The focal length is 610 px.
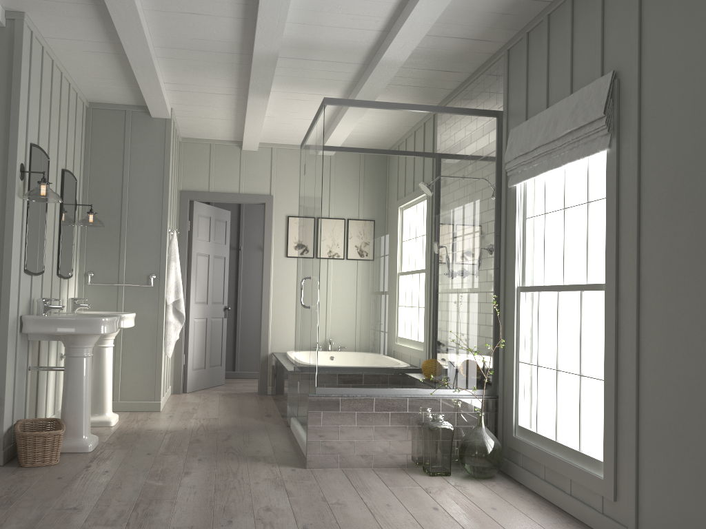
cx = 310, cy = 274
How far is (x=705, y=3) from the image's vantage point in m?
2.34

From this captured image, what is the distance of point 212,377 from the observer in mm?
7083

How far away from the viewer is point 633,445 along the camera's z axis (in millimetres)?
2647

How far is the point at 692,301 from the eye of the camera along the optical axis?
2.36m

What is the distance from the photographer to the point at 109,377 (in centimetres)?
492

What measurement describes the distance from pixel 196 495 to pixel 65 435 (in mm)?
1311

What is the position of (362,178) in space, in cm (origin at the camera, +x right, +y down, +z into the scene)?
(34, -62, 395)

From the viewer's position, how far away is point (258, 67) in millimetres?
4303

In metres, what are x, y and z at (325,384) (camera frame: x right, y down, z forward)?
(0.09, 0.70, 3.87)

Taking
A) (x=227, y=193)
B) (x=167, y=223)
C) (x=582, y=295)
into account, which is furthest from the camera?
(x=227, y=193)

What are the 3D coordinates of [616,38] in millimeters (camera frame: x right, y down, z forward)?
(1448, -1117, 2885)

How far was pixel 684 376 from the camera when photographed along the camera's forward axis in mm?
2386

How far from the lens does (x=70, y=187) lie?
4.99 metres

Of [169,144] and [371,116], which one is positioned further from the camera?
[169,144]

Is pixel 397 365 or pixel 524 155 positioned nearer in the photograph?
pixel 524 155

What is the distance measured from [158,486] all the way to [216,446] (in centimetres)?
95

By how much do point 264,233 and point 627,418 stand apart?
15.0 feet

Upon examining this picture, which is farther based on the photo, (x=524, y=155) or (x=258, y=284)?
(x=258, y=284)

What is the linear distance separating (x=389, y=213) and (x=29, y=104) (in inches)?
95.6

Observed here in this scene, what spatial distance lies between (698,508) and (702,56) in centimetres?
173

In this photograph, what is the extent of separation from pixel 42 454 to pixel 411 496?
7.20 ft

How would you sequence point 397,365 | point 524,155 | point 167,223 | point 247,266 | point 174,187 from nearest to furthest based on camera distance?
point 524,155
point 397,365
point 167,223
point 174,187
point 247,266

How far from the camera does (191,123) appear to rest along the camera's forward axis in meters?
6.10
